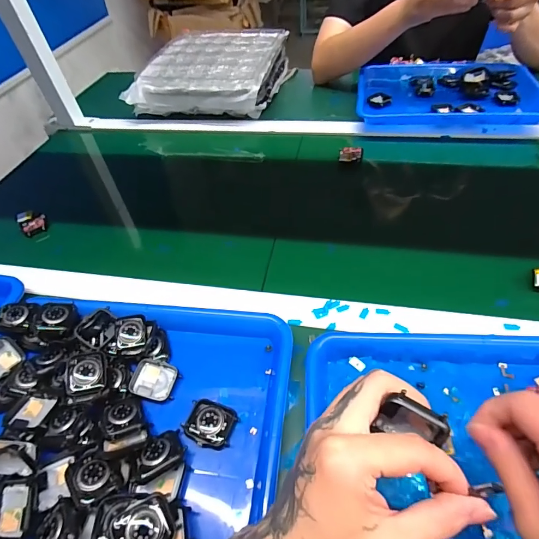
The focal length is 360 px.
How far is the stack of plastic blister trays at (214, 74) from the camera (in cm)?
81.5
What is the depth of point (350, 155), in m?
0.620
